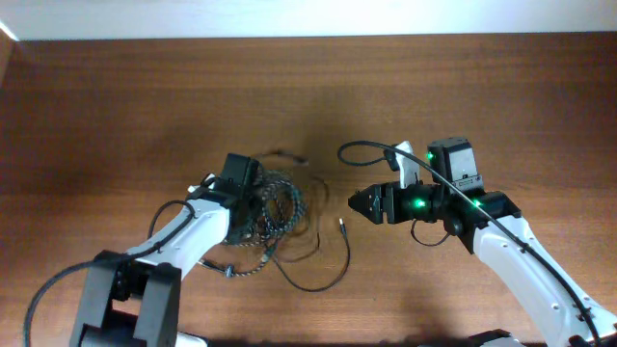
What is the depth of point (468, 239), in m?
0.591
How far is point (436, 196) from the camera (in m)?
0.676
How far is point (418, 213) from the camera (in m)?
0.699
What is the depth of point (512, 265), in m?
0.512
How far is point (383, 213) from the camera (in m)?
0.722
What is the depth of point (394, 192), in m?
0.699
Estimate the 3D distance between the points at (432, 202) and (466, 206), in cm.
9.3
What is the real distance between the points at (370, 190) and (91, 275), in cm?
43.1
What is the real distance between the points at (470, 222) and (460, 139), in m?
0.146
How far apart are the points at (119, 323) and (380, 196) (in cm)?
41.7
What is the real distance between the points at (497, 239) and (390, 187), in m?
0.199
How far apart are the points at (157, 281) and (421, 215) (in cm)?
41.9
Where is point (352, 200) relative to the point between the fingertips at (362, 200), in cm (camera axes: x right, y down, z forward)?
-2.1, -0.4, -3.2
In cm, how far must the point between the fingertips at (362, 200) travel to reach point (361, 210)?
5.0
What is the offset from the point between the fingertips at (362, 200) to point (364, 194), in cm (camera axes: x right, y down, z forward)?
-0.2, -1.5, -6.0
